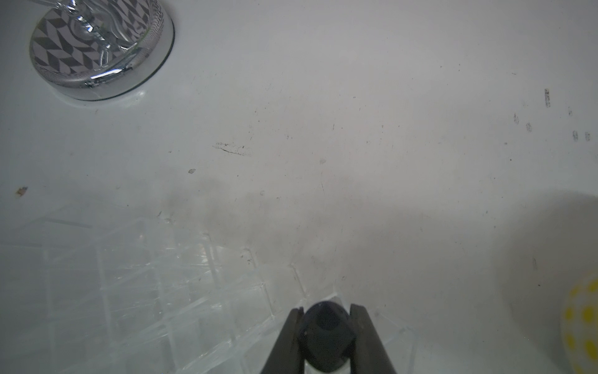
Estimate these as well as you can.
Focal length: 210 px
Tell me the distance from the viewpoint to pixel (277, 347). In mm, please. 70 millimeters from the camera.
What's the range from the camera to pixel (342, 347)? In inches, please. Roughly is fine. Maybe 3 inches.
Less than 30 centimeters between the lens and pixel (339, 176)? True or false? True.
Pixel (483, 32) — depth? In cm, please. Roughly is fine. That's 25 centimeters.
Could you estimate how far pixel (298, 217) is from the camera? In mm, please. About 187 millimeters from the camera.
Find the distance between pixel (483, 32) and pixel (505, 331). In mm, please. My estimate is 299 millimeters.
